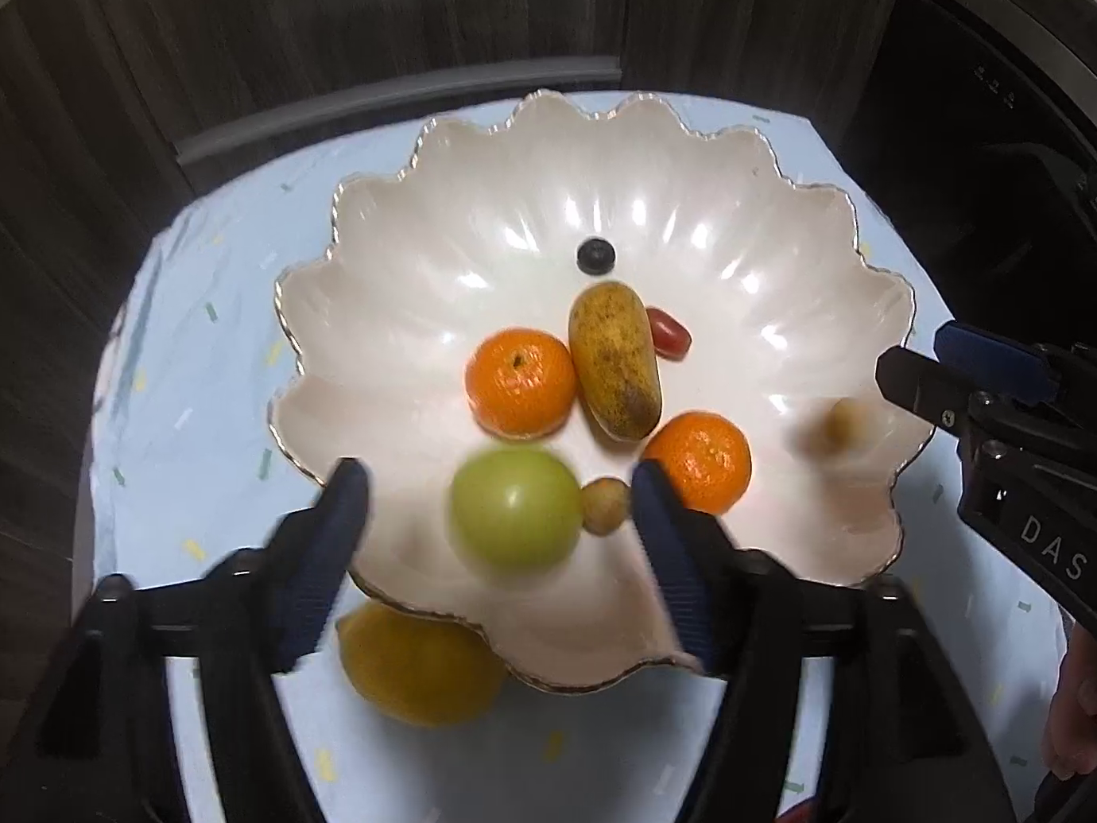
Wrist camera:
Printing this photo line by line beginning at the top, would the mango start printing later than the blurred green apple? no
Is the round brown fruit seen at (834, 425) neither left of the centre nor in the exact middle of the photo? yes
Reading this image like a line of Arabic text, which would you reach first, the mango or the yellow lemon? the mango
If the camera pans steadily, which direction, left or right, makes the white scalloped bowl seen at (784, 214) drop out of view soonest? left
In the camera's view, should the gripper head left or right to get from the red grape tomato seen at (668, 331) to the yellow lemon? left
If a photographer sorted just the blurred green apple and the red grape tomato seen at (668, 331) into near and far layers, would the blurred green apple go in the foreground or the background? the foreground
